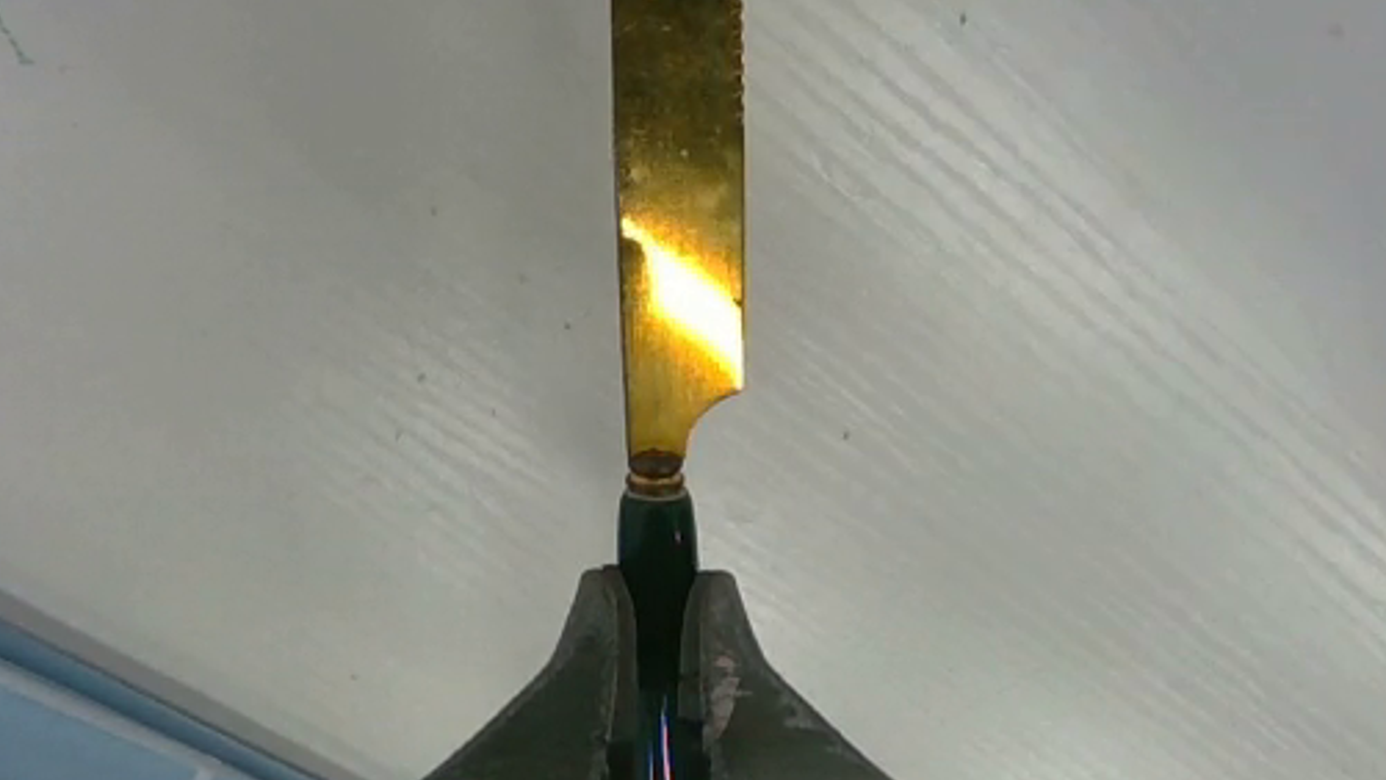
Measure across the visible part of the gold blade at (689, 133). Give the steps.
Physical span ≈ 1.5 cm
Opposite edges: (615, 135), (742, 133)
Apparent span = √((742 - 615)² + (135 - 133)²) = 127 px
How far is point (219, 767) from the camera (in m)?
0.206
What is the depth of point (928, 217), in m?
0.179
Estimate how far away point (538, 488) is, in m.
0.194
